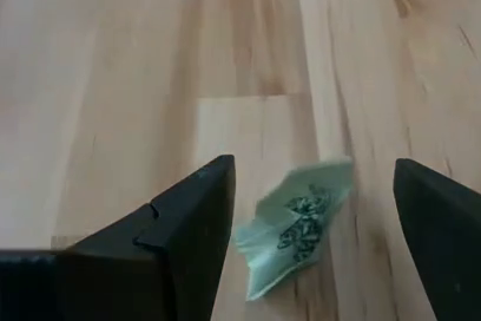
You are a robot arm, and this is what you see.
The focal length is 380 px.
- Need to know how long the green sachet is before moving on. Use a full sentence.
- The longest visible dimension of the green sachet is 47 millimetres.
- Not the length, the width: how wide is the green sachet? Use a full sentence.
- The green sachet is roughly 24 millimetres across.
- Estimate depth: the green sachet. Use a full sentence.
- Looking through the camera, the green sachet is about 119 millimetres away.
